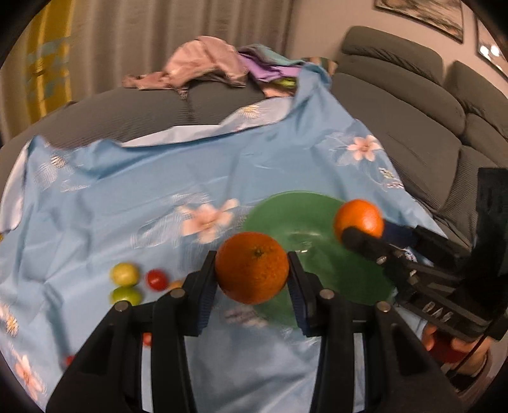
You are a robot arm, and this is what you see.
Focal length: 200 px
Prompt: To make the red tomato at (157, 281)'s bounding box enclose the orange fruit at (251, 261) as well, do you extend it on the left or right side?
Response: Right.

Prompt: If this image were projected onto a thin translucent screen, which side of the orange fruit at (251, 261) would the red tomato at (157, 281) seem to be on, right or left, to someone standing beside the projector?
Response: Left.

